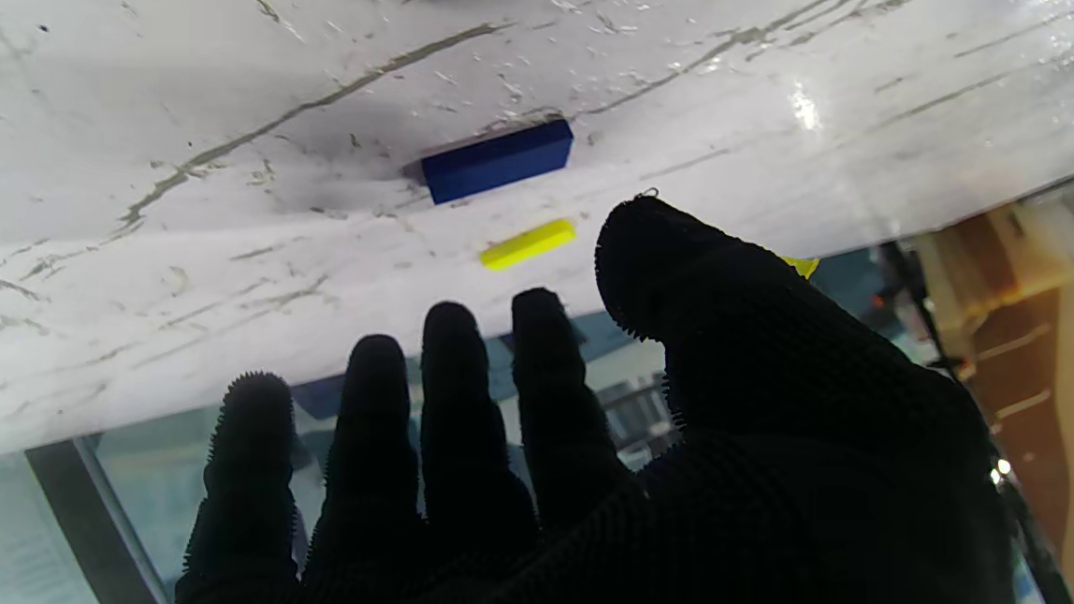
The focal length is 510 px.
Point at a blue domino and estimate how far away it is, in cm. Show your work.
Position in the image: (497, 159)
Edges: (425, 183), (573, 139)
Apparent size = √((573 - 425)² + (183 - 139)²) = 154 px
True size ≈ 4.4 cm
Distance = focal length × true size / apparent size = 510 × 4.4 / 154 = 14.6 cm
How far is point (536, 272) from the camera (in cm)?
30.5
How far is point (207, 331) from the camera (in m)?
0.23
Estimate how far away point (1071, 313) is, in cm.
131.8
